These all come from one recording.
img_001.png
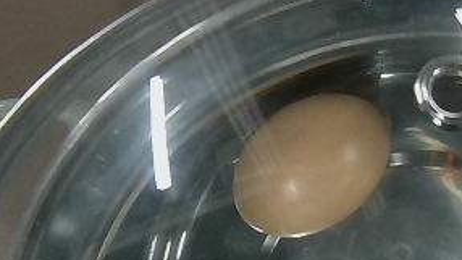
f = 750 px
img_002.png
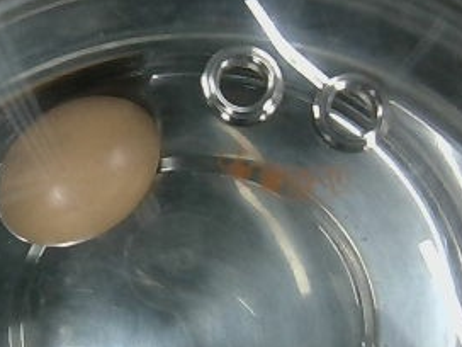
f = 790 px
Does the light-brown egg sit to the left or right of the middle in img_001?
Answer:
right
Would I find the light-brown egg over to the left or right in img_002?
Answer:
left
